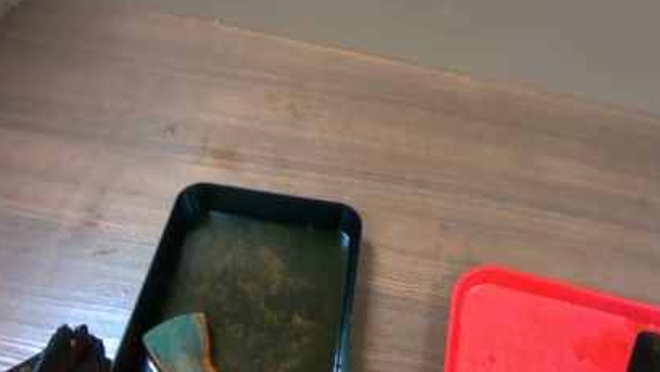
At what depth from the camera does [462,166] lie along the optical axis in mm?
640

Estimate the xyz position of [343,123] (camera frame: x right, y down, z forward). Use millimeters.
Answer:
(19, -81, 669)

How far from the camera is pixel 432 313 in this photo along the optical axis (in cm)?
51.3

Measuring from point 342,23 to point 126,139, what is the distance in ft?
1.08

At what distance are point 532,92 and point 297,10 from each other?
1.176ft

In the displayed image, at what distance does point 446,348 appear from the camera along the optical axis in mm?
476

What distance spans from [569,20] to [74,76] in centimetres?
64.1

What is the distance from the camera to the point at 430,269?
54.5cm

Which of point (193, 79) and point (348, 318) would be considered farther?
point (193, 79)

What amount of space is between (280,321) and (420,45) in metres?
0.44

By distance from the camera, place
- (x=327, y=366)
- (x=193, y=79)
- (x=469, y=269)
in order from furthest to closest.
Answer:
1. (x=193, y=79)
2. (x=469, y=269)
3. (x=327, y=366)

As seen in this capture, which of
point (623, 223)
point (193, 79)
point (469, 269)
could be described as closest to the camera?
point (469, 269)

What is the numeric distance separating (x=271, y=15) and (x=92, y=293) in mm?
446

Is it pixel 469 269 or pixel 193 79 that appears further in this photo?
pixel 193 79

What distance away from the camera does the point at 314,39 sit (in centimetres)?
76.5

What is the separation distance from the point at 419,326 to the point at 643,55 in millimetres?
492

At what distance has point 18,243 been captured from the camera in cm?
52.7

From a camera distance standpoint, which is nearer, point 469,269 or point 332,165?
point 469,269

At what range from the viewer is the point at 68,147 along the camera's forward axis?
608mm

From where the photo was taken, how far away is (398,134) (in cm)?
66.5

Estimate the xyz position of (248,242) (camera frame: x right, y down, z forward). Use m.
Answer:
(-0.082, 0.057, 0.545)

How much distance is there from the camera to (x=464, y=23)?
694 mm

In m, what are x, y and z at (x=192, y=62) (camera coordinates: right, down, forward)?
(-0.184, -0.168, 0.717)
